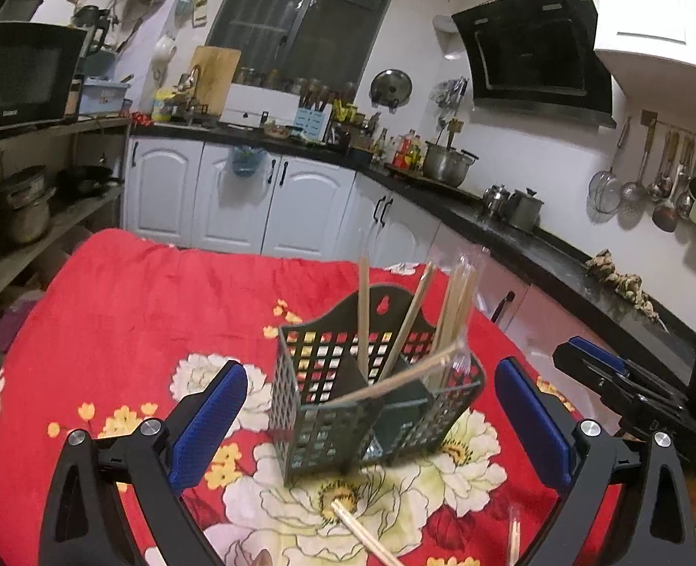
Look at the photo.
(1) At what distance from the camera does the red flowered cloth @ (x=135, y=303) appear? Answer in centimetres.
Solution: 34.2cm
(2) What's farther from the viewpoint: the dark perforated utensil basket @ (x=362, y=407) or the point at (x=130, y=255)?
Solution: The point at (x=130, y=255)
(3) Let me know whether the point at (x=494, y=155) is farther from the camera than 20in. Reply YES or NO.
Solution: YES
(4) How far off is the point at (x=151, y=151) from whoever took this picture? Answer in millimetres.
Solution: 1192mm
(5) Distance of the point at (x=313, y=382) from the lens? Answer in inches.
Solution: 10.6in
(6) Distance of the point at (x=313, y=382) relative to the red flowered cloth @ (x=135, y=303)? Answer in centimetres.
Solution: 27.7cm
